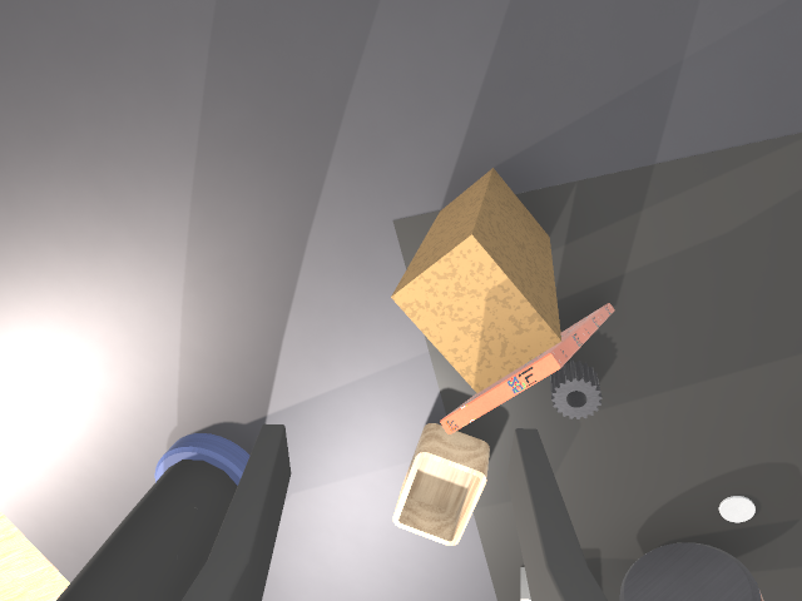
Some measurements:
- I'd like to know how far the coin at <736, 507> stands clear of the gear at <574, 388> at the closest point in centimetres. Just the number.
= 12
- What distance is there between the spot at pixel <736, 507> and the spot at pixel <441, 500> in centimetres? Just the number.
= 20
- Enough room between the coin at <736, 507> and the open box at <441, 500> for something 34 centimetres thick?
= No
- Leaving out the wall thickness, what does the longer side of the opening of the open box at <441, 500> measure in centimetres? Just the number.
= 6
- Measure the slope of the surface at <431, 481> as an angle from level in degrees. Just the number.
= 0
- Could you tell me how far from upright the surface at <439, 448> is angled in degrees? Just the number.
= 1
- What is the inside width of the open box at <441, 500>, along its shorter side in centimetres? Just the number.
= 4
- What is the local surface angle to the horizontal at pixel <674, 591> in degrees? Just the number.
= 90
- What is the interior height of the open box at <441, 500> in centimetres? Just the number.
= 3
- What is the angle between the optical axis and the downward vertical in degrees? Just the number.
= 26
